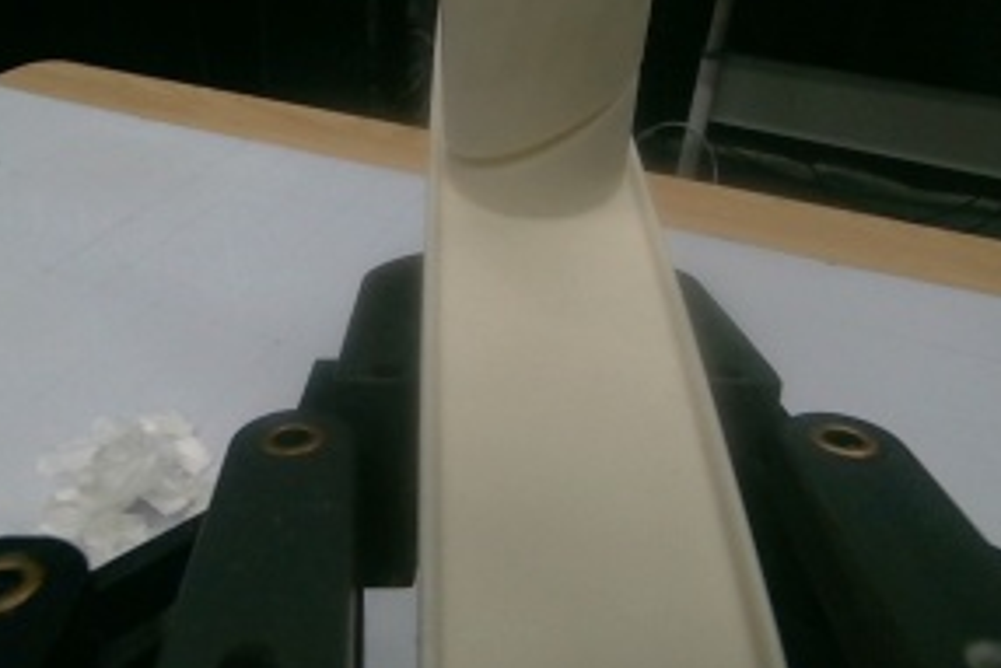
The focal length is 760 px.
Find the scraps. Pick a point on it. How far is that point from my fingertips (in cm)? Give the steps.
Where the fingertips would meet: at (520, 341), depth ≈ 11.2 cm
Scraps: at (127, 473), depth ≈ 23.0 cm
Forward = object depth - fingertip depth = 23.0 - 11.2 = 11.8 cm
Right of the fingertips ≈ -11.0 cm
Down from the fingertips ≈ 4.7 cm
Distance = √(forward² + right² + down²) = √(11.8² + (-11.0)² + 4.7²) = 16.8 cm
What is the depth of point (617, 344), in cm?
8.3
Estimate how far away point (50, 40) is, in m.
1.198
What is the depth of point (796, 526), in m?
0.066
